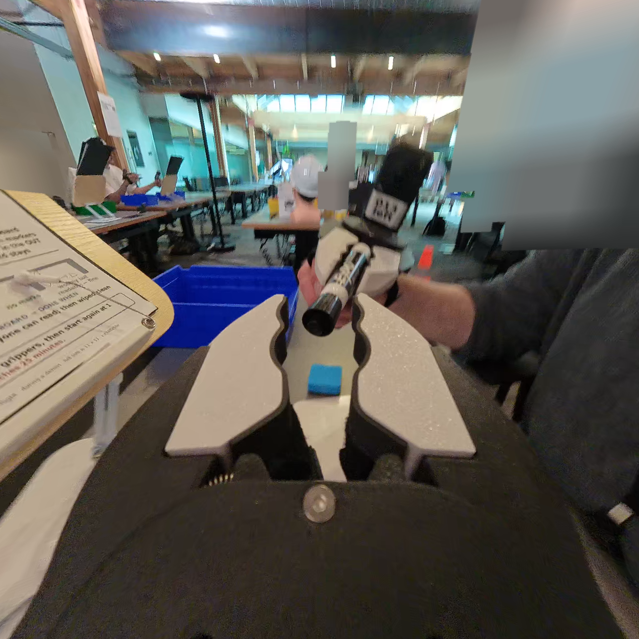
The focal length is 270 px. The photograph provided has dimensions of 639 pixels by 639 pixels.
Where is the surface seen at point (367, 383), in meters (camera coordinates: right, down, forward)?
(0.014, 0.019, 0.079)

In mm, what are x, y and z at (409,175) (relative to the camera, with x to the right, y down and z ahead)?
(86, -137, 255)

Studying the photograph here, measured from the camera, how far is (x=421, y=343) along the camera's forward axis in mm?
94

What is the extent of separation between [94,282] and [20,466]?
251 mm

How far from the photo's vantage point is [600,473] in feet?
0.793

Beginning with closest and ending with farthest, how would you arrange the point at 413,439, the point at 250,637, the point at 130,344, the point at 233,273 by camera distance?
the point at 250,637
the point at 413,439
the point at 130,344
the point at 233,273

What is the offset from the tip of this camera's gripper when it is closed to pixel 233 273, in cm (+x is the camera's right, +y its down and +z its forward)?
(-20.8, -10.1, 50.4)

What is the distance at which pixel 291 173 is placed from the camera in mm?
1646

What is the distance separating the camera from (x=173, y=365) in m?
0.474

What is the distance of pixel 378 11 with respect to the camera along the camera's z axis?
120.84 inches

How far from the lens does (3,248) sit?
0.216m

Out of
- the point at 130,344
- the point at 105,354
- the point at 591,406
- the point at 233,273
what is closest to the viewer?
the point at 105,354

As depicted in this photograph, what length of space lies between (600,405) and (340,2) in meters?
4.115

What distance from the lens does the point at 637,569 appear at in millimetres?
213

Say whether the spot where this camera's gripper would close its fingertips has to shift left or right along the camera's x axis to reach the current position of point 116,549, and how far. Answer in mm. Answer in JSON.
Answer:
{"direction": "left", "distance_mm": 34}

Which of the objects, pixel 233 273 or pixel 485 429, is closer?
pixel 485 429

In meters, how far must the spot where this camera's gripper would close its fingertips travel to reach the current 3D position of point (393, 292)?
0.131

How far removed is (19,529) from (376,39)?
4.710m

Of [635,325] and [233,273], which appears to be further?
[233,273]

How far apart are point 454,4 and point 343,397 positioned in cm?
438.7

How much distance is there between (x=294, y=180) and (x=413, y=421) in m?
1.796

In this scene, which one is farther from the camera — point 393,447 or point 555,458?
point 555,458

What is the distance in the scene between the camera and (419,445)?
2.46 inches

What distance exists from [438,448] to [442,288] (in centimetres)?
37.9

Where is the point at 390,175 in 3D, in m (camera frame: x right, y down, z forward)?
(0.070, -0.140, 0.261)

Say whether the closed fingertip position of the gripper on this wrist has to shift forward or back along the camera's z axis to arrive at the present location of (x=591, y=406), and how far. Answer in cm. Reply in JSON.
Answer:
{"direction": "forward", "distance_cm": 11.2}

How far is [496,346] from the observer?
410mm
